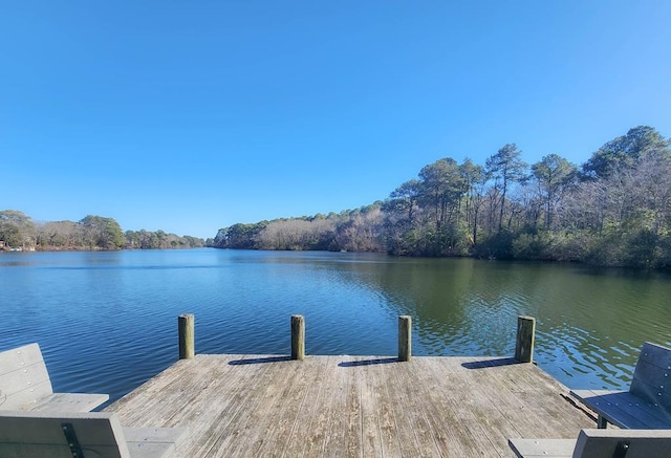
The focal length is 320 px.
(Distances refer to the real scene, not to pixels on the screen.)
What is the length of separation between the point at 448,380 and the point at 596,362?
5604 mm

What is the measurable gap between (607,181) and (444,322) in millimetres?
30559

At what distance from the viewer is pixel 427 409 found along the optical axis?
3377 millimetres

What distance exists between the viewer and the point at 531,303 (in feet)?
42.6

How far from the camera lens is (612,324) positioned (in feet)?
33.1

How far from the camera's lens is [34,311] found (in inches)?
476

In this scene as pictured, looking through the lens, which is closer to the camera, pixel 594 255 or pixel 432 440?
pixel 432 440

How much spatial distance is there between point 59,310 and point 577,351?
682 inches

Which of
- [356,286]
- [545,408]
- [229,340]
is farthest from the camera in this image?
[356,286]

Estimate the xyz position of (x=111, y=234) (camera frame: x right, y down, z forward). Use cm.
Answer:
(-5454, 128, 7731)

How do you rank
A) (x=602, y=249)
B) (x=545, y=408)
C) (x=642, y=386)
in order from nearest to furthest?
(x=642, y=386) < (x=545, y=408) < (x=602, y=249)

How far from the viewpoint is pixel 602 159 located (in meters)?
31.8

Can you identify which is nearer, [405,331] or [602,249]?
[405,331]

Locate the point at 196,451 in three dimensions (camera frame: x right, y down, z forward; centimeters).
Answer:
(-117, 188, 268)

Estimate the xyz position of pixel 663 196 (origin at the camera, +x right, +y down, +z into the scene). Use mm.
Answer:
(24541, -2434, 23766)

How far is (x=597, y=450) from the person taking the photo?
4.23ft

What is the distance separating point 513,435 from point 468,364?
1776 millimetres

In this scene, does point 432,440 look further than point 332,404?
No

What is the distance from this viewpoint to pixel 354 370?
439cm

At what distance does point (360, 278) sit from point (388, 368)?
1716 centimetres

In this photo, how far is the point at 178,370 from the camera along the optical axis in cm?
441

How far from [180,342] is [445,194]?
146 feet

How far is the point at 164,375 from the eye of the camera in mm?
4238
